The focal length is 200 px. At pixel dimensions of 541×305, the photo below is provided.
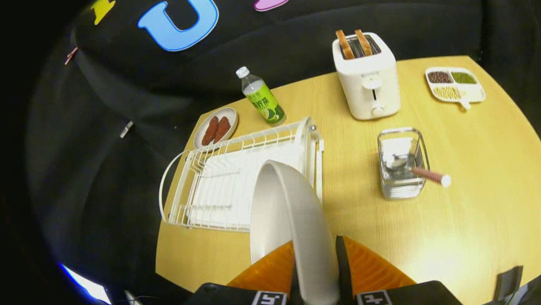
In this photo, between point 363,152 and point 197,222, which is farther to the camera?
point 197,222

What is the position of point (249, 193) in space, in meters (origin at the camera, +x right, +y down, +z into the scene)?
(-0.053, 0.108, 0.475)

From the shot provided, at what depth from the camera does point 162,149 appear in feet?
3.37

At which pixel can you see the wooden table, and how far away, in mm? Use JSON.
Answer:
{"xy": [481, 218], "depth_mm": 182}

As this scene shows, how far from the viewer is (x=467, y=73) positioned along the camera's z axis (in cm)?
32.5

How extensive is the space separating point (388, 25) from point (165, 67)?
34.71 inches

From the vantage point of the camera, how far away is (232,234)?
450mm

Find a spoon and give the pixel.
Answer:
(422, 171)

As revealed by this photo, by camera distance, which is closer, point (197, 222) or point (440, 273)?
point (440, 273)

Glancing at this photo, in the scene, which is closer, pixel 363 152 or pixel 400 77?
pixel 363 152

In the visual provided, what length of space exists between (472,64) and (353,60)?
18.51 inches

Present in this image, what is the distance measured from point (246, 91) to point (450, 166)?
19.53 inches

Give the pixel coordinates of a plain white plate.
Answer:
[295, 218]

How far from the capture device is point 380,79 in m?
0.32

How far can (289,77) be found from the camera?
29.37 inches

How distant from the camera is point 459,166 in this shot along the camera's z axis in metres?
0.26

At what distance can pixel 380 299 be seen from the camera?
0.168 feet

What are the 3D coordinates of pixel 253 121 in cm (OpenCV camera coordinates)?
(-5.8, -11.5, 66.0)

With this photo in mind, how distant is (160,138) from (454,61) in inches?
53.36

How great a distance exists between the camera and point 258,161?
1.693 ft

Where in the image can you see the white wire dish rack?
[220,181]
